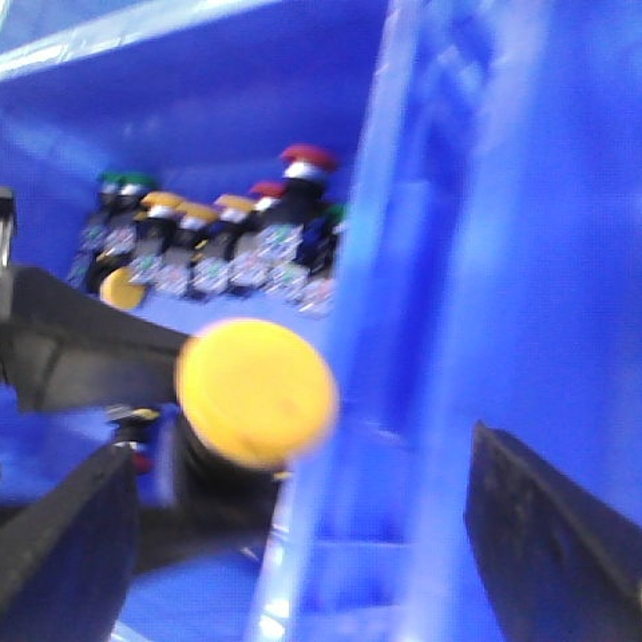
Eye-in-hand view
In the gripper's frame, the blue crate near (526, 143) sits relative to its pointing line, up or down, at 0.043 meters up.
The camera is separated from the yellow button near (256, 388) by 0.159 meters.
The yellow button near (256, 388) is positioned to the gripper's left.
